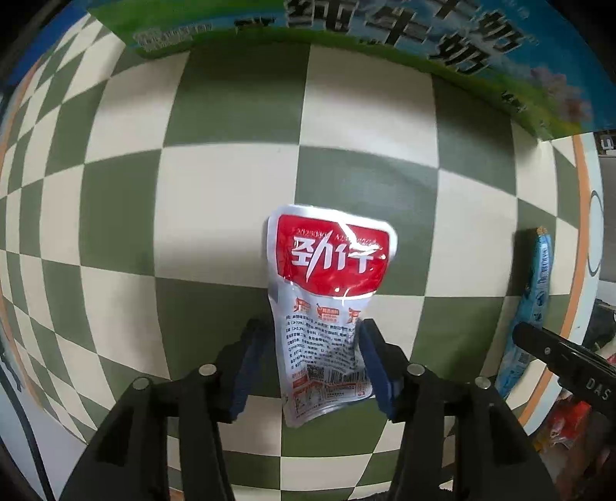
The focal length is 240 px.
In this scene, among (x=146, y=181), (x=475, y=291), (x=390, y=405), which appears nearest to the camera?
(x=390, y=405)

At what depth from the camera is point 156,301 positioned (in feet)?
0.33

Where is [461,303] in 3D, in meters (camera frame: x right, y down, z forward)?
(0.085, 0.023, 0.112)

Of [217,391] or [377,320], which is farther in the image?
[377,320]

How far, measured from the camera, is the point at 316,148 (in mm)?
94

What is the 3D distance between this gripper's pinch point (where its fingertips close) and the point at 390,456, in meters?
0.14

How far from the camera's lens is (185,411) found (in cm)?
5.1

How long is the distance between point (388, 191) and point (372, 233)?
0.86 inches

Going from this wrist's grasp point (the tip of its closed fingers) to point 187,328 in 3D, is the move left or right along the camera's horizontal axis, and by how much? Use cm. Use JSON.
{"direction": "left", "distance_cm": 6.1}

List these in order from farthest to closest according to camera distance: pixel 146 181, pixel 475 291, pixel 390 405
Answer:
pixel 475 291 → pixel 146 181 → pixel 390 405

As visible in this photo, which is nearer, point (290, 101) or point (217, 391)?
point (217, 391)

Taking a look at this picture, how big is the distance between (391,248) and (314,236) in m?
0.04

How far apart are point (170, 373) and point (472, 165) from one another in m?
0.20

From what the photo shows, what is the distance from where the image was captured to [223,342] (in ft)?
0.35

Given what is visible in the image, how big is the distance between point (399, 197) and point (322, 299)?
57 mm

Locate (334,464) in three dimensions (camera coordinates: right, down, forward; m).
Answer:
(0.018, 0.150, 0.128)

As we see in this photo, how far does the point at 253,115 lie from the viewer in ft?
0.30

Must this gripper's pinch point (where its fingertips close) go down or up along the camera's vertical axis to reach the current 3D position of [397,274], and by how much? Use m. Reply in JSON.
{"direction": "up", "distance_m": 0.029}

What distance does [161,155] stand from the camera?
89 millimetres

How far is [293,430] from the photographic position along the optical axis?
0.389 ft

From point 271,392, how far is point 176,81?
0.17 metres

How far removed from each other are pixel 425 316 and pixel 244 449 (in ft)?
0.48

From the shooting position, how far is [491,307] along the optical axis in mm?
115

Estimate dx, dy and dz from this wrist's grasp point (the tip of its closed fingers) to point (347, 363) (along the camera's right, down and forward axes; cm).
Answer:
(1.8, 1.3, -2.7)

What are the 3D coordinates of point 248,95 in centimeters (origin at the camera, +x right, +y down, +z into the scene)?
(-2.9, -7.8, 8.8)

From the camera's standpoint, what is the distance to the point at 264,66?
0.282 ft

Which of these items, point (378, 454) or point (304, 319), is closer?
point (304, 319)
